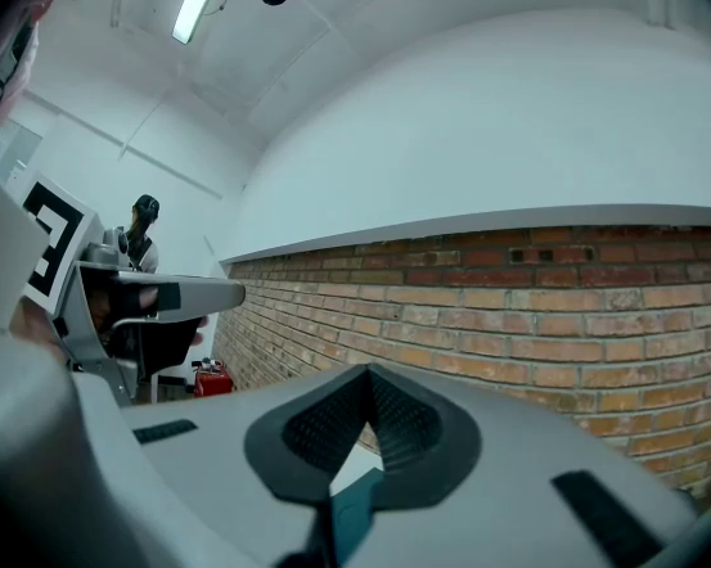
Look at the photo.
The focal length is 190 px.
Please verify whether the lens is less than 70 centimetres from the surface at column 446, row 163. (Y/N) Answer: Y
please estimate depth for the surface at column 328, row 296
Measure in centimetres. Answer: Its depth is about 79.6 centimetres.
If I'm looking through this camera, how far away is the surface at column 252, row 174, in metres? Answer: Somewhere near 2.010 metres.
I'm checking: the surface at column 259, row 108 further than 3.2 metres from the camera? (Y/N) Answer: N
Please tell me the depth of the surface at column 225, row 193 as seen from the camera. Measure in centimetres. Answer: Somewhere near 183.0 centimetres.
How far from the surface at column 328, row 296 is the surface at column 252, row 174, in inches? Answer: approx 85.1 inches
